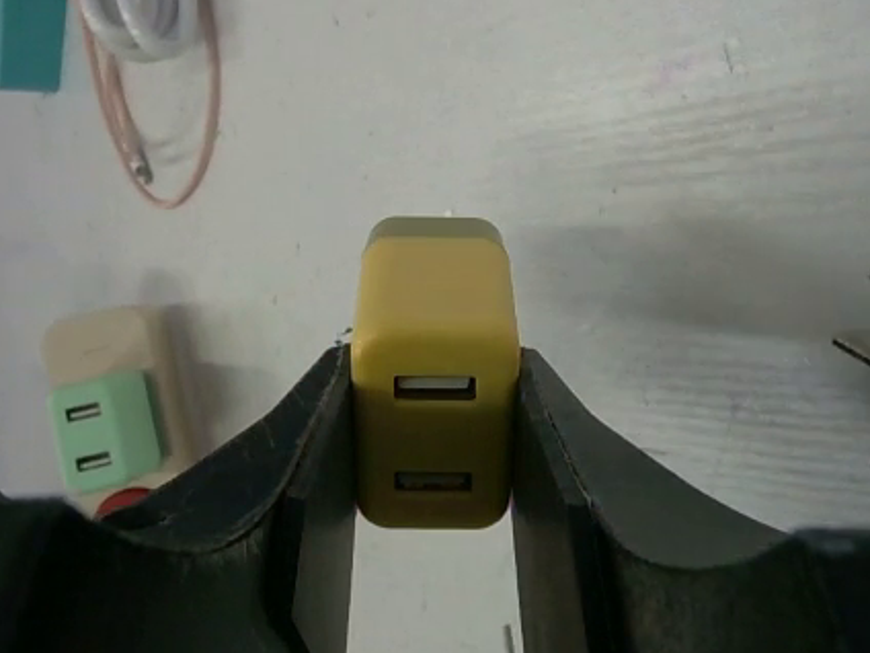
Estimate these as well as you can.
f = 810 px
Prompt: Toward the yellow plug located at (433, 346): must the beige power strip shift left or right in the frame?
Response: right

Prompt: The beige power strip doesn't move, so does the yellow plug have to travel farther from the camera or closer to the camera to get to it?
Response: farther

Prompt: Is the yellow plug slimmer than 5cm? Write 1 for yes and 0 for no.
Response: 1

